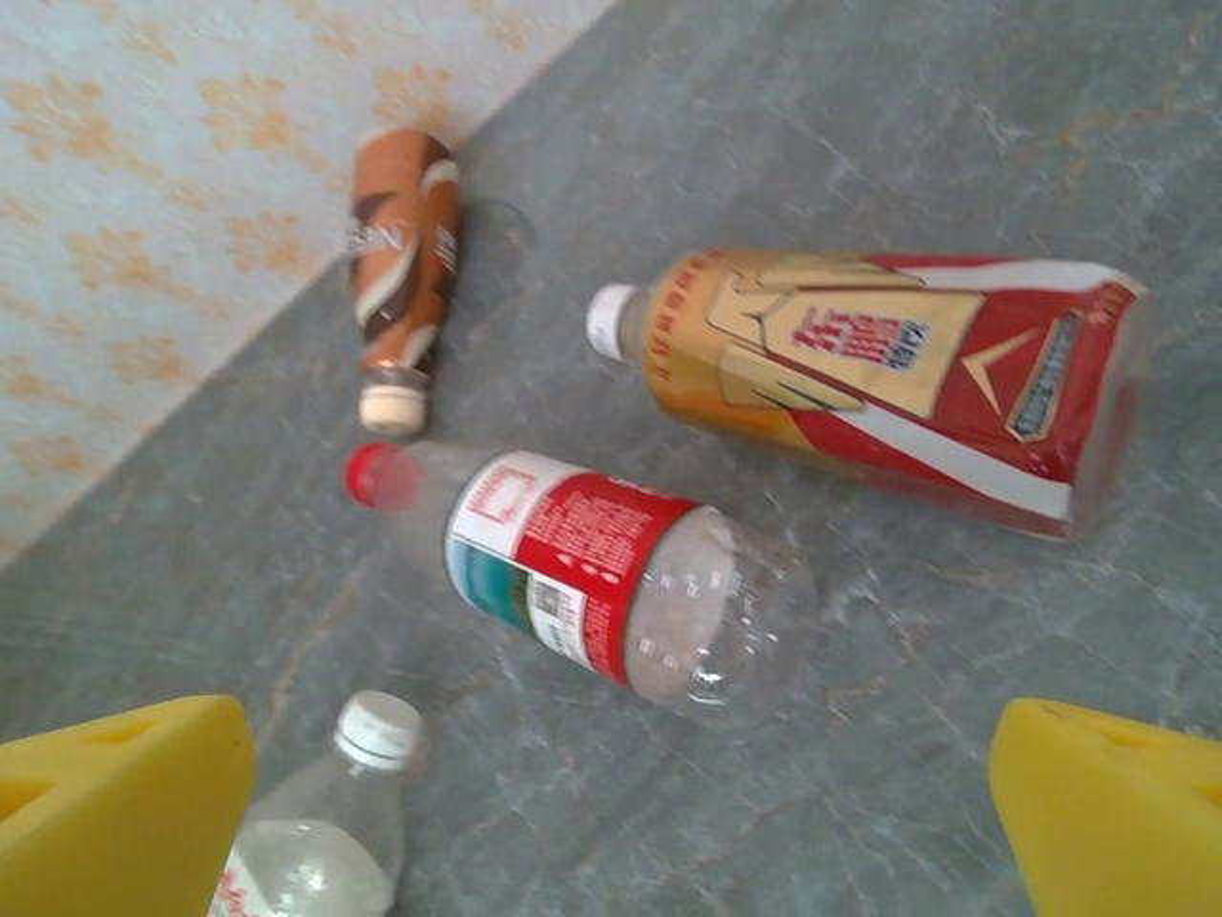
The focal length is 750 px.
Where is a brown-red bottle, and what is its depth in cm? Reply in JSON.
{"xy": [401, 270], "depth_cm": 38.7}
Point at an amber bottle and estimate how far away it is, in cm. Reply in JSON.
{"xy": [879, 365], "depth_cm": 20.4}
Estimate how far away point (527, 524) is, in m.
0.261
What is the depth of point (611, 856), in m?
0.269
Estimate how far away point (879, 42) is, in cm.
31.9
